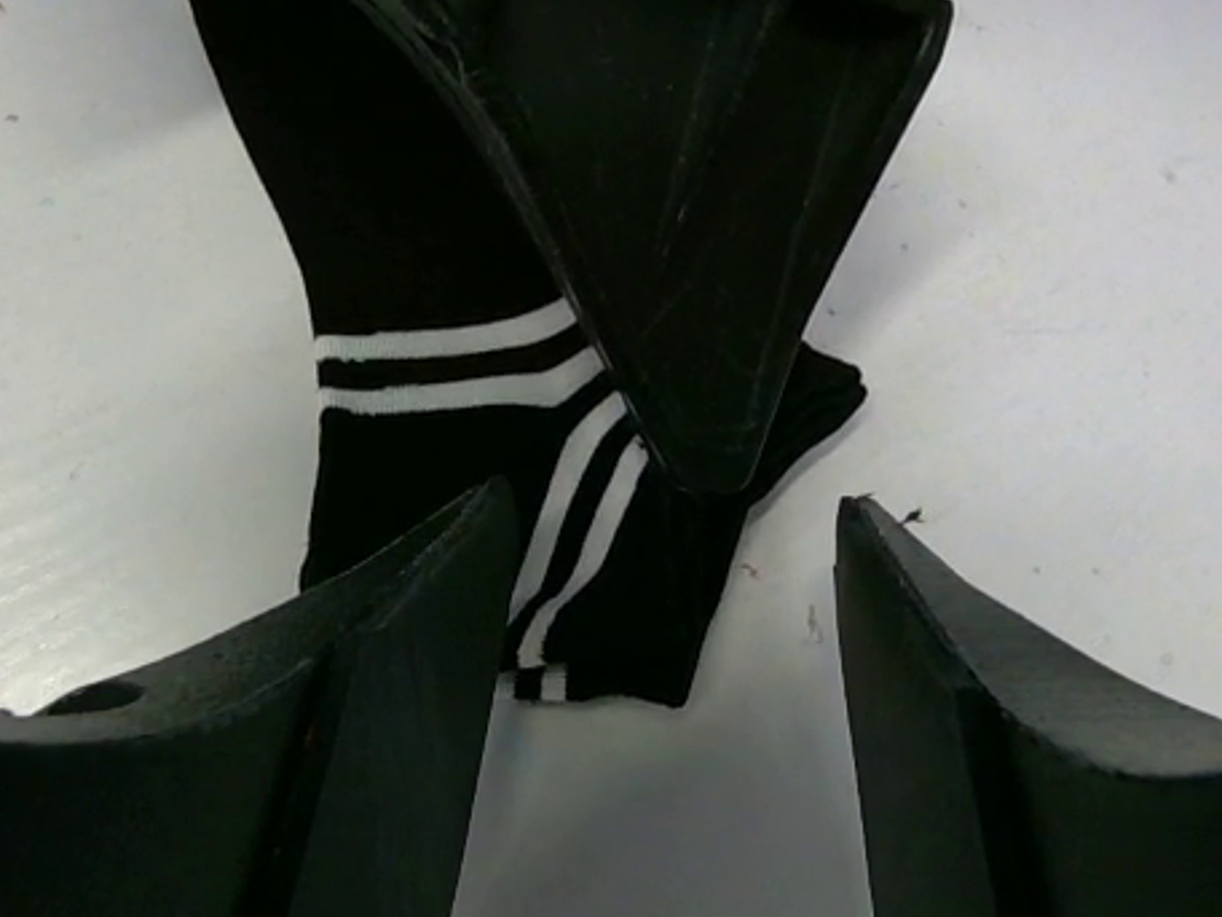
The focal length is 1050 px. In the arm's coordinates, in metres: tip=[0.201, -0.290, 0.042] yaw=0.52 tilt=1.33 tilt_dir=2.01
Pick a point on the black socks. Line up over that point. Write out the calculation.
Black socks: at (414, 250)
Where the gripper would land: (626, 567)
Offset right in the image ≈ -0.041 m
Offset up in the image ≈ 0.053 m
Image right, in the arm's axes = (cos(yaw), sin(yaw)) = (cos(0.52), sin(0.52)) = (0.868, 0.497)
Image up, in the arm's axes = (-sin(yaw), cos(yaw)) = (-0.497, 0.868)
Move = offset right × image right + offset up × image up = -0.041 × (0.868, 0.497) + 0.053 × (-0.497, 0.868) = (-0.062, 0.026) m
Target = tip + move = (0.201, -0.290) + (-0.062, 0.026) = (0.139, -0.264) m
Distance to move = √((-0.062)² + 0.026²) = 0.067 m
Lined up to begin with (within 0.02 m)? 0.067 ≥ 0.02, so no
